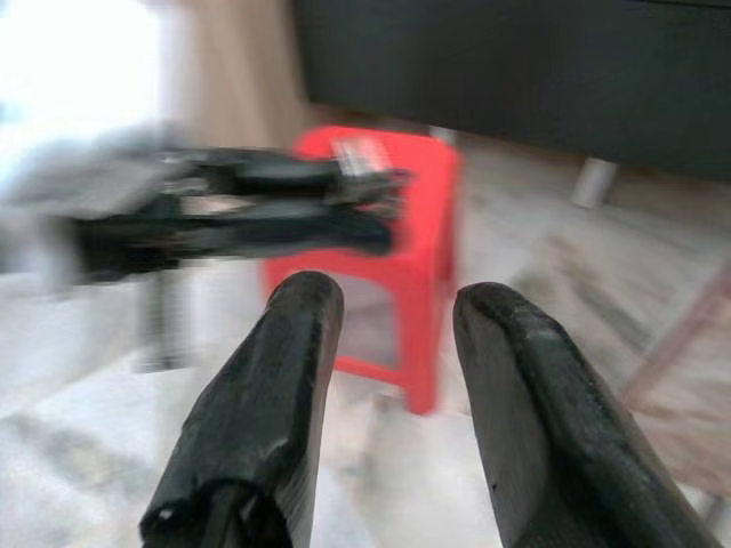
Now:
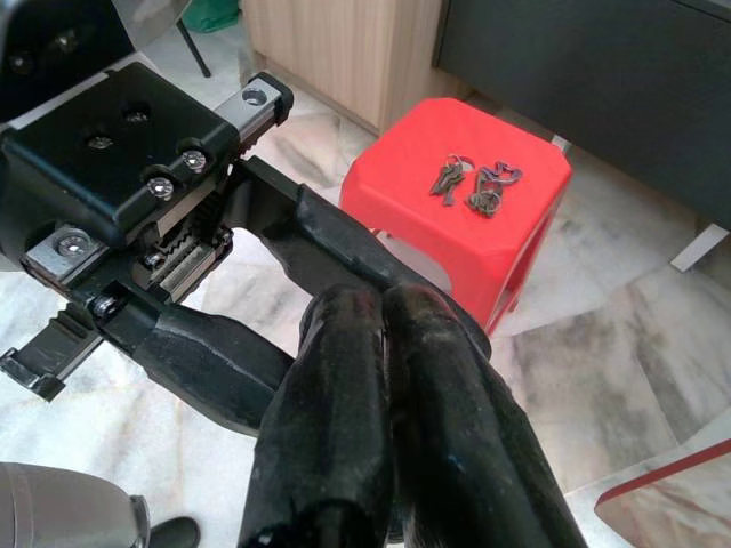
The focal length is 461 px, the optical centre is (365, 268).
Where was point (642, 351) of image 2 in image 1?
[583, 291]
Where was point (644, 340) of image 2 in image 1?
[581, 281]
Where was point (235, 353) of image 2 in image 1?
moved
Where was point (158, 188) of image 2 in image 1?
moved
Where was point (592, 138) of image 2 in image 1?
[466, 120]
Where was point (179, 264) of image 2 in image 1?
moved
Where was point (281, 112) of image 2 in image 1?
moved
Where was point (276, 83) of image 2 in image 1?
moved
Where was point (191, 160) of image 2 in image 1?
moved
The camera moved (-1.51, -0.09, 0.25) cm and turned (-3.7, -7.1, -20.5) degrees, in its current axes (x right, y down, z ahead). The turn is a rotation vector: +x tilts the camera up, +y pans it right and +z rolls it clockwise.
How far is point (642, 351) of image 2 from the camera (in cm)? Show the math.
Match in image 1: (583, 291)
Lens distortion: small
Without the rotation = (583, 291) rotated by (3.7, 7.1, 20.5) degrees = (636, 352)
Shift in x = 636 − 642 = -6 px, too small to triangulate
Depth by eye ≈ 98.0 cm
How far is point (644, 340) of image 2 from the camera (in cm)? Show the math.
Match in image 1: (581, 281)
Lens distortion: small
Without the rotation = (581, 281) rotated by (3.7, 7.1, 20.5) degrees = (638, 342)
Shift in x = 638 − 644 = -6 px, too small to triangulate
Depth by eye ≈ 99.3 cm
